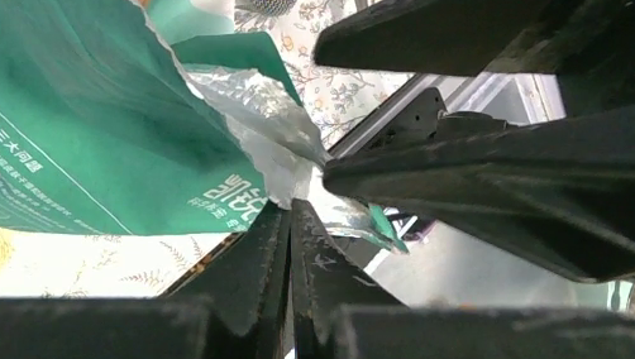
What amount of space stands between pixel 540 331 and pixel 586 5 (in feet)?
0.407

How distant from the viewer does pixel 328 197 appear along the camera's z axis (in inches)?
5.70

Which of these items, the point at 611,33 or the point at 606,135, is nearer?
the point at 606,135

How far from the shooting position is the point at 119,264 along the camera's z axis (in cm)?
42.7

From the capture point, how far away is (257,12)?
0.477m

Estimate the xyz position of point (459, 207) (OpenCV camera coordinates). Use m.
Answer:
(0.035, 0.007, 0.139)

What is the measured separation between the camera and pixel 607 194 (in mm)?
121

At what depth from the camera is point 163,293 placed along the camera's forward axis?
45.3 centimetres

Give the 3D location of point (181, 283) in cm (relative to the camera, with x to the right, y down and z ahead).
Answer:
(-12.0, 9.1, 48.1)

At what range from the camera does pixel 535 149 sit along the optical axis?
0.108 m

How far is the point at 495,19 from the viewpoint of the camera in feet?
0.447

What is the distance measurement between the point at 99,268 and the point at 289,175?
33.4 centimetres

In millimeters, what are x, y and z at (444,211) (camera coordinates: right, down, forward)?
(32, 8, 140)

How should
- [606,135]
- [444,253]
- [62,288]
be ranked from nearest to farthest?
[606,135]
[62,288]
[444,253]

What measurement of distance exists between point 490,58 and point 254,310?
110 millimetres

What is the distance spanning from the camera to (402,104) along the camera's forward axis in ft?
1.901

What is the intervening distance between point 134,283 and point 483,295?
1.558ft

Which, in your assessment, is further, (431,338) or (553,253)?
(553,253)

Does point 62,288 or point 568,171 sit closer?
point 568,171

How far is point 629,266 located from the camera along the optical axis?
5.30 inches

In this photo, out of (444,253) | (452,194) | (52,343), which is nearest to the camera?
(52,343)

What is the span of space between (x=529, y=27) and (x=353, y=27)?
46 millimetres

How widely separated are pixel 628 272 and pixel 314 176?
0.263 feet
